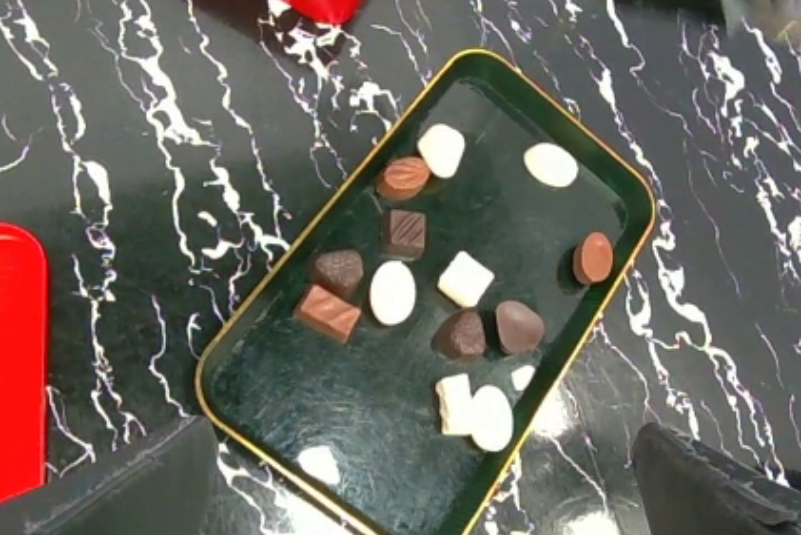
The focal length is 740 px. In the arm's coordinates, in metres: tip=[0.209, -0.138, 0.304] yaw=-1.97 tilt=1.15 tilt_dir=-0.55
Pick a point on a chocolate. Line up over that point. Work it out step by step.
Chocolate: at (518, 326)
Spot straight below the gripper: (258, 499)
Gap right in the image ≈ 0.151 m
Gap up in the image ≈ 0.111 m
Image right, in the arm's axes = (cos(yaw), sin(yaw)) = (cos(-1.97), sin(-1.97)) = (-0.389, -0.921)
Image up, in the arm's axes = (-sin(yaw), cos(yaw)) = (0.921, -0.389)
Move = gap right × image right + gap up × image up = 0.151 × (-0.389, -0.921) + 0.111 × (0.921, -0.389) = (0.043, -0.182) m
Target = tip + move = (0.209, -0.138) + (0.043, -0.182) = (0.252, -0.320) m
Length of the move = √(0.043² + (-0.182)²) = 0.187 m
Lined up before the move (within 0.02 m)? 0.187 ≥ 0.02, so no
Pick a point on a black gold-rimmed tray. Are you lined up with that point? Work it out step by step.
Black gold-rimmed tray: at (286, 391)
Spot straight below the gripper: (258, 499)
Gap right in the image ≈ 0.012 m
Gap up in the image ≈ 0.062 m
Image right, in the arm's axes = (cos(yaw), sin(yaw)) = (cos(-1.97), sin(-1.97)) = (-0.389, -0.921)
Image up, in the arm's axes = (-sin(yaw), cos(yaw)) = (0.921, -0.389)
Move = gap right × image right + gap up × image up = 0.012 × (-0.389, -0.921) + 0.062 × (0.921, -0.389) = (0.052, -0.035) m
Target = tip + move = (0.209, -0.138) + (0.052, -0.035) = (0.261, -0.173) m
Length of the move = √(0.052² + (-0.035)²) = 0.063 m
Lined up (within 0.02 m)? 0.063 ≥ 0.02, so no
